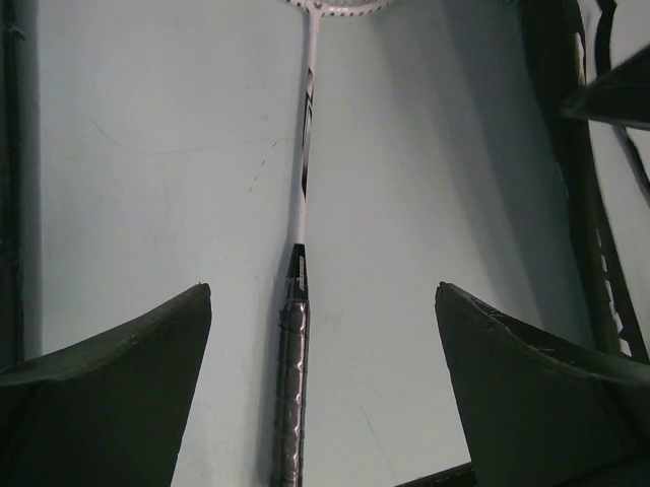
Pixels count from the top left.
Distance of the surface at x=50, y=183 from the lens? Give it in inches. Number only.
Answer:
11.3
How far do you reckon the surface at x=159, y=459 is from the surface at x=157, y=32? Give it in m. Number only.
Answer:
0.329
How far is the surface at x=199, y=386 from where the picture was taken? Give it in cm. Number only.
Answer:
30.2
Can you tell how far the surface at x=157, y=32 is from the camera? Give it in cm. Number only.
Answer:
31.9
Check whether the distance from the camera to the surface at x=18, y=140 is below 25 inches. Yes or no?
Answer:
Yes.
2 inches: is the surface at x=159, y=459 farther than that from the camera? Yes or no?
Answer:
Yes.
